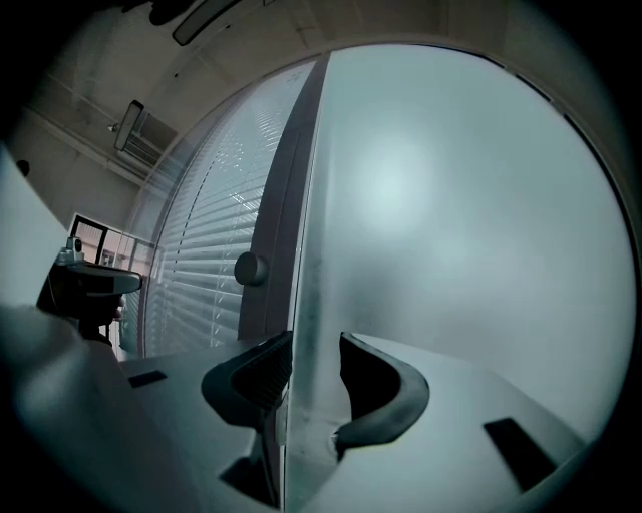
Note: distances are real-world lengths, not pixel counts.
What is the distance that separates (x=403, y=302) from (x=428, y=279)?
0.115ft

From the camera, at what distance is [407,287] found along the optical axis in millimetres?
135

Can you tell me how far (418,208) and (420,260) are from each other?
2.29 inches

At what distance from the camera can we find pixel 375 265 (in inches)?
5.73

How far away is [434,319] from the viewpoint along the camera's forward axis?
0.123 m

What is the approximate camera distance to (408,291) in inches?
5.28

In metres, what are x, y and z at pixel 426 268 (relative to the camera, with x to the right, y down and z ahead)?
(0.108, 0.009, 0.134)

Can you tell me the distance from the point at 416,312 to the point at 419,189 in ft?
0.449

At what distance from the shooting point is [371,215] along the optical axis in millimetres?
156

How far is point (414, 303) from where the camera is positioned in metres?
0.130

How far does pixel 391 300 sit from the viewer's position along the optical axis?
13.6cm

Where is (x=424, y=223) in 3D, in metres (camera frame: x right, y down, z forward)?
(0.113, -0.038, 0.143)

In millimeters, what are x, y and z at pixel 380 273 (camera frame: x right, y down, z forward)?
(60, 14, 143)

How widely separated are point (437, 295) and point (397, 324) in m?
0.050

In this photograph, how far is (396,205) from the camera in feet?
0.499

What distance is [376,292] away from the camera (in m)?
0.141

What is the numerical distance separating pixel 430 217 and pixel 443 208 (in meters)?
0.023
